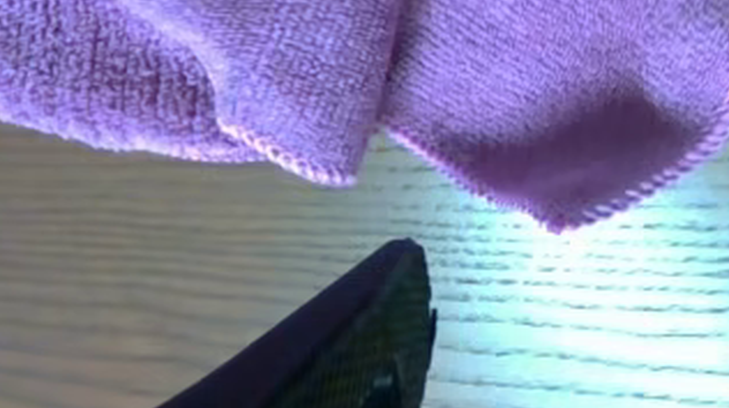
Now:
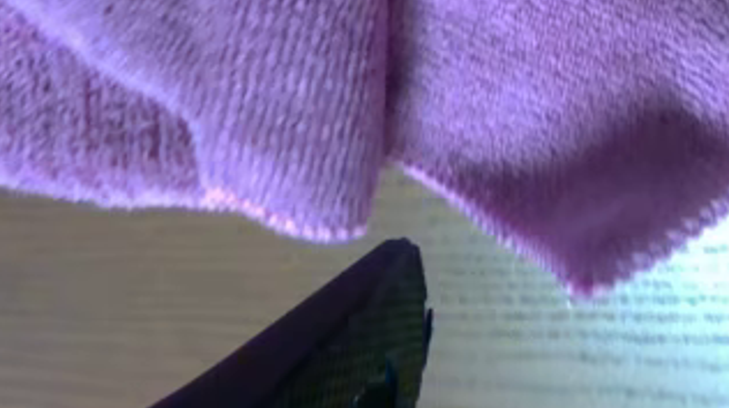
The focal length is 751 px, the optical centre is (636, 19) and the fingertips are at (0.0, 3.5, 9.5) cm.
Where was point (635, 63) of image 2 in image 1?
[608, 57]
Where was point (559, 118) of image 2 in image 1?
[536, 99]
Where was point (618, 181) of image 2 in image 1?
[582, 154]
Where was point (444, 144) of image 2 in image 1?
[429, 114]
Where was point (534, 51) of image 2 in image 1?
[523, 40]
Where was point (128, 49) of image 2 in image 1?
out of view
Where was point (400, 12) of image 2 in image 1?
out of view
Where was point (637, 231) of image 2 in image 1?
[601, 189]
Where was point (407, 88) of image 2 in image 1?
[405, 62]
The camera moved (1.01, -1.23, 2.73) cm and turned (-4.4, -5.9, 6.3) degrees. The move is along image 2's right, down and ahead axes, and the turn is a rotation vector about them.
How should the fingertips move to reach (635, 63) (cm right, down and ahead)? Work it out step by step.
Match in image 1: (608, 57)
Lens distortion: small
With the camera's turn undone = (608, 57) rotated by (4.4, 5.9, -6.3) degrees = (686, -2)
Parallax in y = -2 - 63 = -65 px
Pixels from centre = -2 - 19 = -21 px
Depth = (focal length × move down - pixels from centre × move ahead) / parallax = (751 × (-1.23) - (-21) × 2.73) / (-65) = (-923.73 - (-57.33)) / (-65) = -866.4 / (-65) = 13.3 cm
Right of the camera = (x - centre x) × depth / focal length = (635 - 636) × 13.3 / 751 = 0.0 cm
Down from the camera = (y - centre y) × depth / focal length = (63 - 19) × 13.3 / 751 = 0.8 cm
Offset = (right, down, depth) - fingertips = (0.0, 0.8, 13.3) - (0.0, 3.5, 9.5) = (0.0, -2.7, 3.8) cm
Between the fingers? no
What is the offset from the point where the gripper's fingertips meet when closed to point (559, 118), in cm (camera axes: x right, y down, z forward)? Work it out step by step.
Match in image 1: (536, 99)
Lens distortion: small
With the camera's turn undone = (536, 99) rotated by (4.4, 5.9, -6.3) degrees = (620, 47)
Parallax in y = 47 - 118 = -71 px
Pixels from centre = 47 - 19 = 28 px
Depth = (focal length × move down - pixels from centre × move ahead) / parallax = (751 × (-1.23) - 28 × 2.73) / (-71) = (-923.73 - 76.44) / (-71) = -1000.17 / (-71) = 14.1 cm
Right of the camera = (x - centre x) × depth / focal length = (559 - 636) × 14.1 / 751 = -1.4 cm
Down from the camera = (y - centre y) × depth / focal length = (118 - 19) × 14.1 / 751 = 1.9 cm
Offset = (right, down, depth) - fingertips = (-1.4, 1.9, 14.1) - (0.0, 3.5, 9.5) = (-1.4, -1.6, 4.6) cm
Between the fingers? no
